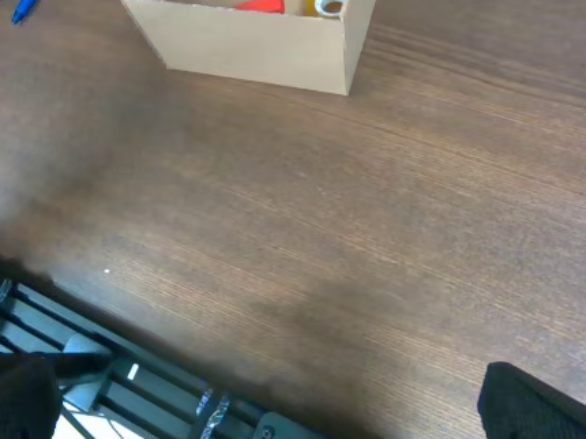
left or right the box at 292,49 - right
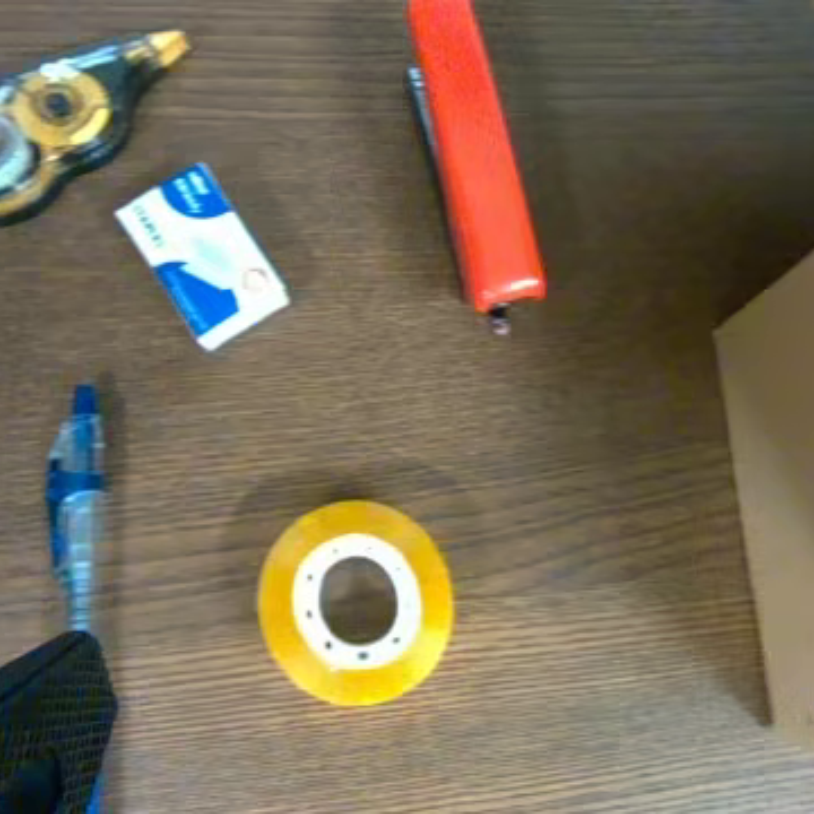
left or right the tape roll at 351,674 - left
